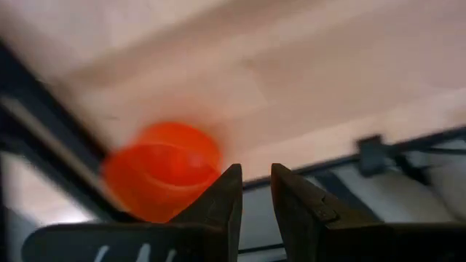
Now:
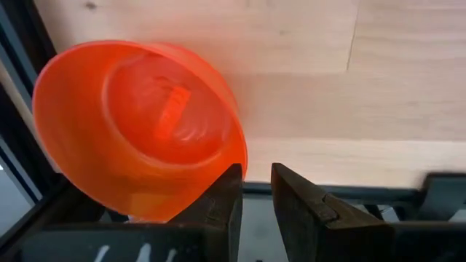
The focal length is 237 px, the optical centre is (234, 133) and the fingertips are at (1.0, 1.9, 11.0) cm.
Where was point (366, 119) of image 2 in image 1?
[298, 123]
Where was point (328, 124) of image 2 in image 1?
[277, 132]
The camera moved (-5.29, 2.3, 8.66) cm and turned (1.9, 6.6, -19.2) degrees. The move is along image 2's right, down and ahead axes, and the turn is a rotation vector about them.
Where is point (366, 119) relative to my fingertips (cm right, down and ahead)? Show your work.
Match in image 1: (298, 123)
Lens distortion: small
With the camera's turn undone = (298, 123) rotated by (-1.9, -6.6, 19.2) degrees = (268, 147)
Disparity in x = 268 - 366 = -98 px
Pixels from centre = 268 - 234 = 34 px
Depth = (focal length * move right - pixels from centre * move ahead) / disparity = (237 * (-5.29) - 34 * 8.66) / (-98) = (-1253.73 - 294.44) / (-98) = -1548.17 / (-98) = 15.8 cm
Right of the camera = (x - centre x) * depth / focal length = (366 - 234) * 15.8 / 237 = 8.8 cm
Down from the camera = (y - centre y) * depth / focal length = (119 - 133) * 15.8 / 237 = -0.9 cm
From the fingertips = (right, down, depth) - fingertips = (8.8, -0.9, 15.8) - (1.0, 1.9, 11.0) = (7.8, -2.8, 4.8) cm
Between the fingers? no
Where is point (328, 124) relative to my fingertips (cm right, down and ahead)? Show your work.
Match in image 1: (277, 132)
Lens distortion: small
With the camera's turn undone = (277, 132) rotated by (-1.9, -6.6, 19.2) degrees = (246, 149)
Disparity in x = 246 - 328 = -82 px
Pixels from centre = 246 - 234 = 12 px
Depth = (focal length * move right - pixels from centre * move ahead) / disparity = (237 * (-5.29) - 12 * 8.66) / (-82) = (-1253.73 - 103.92) / (-82) = -1357.65 / (-82) = 16.6 cm
Right of the camera = (x - centre x) * depth / focal length = (328 - 234) * 16.6 / 237 = 6.6 cm
Down from the camera = (y - centre y) * depth / focal length = (124 - 133) * 16.6 / 237 = -0.6 cm
From the fingertips = (right, down, depth) - fingertips = (6.6, -0.6, 16.6) - (1.0, 1.9, 11.0) = (5.6, -2.5, 5.6) cm
Between the fingers? no
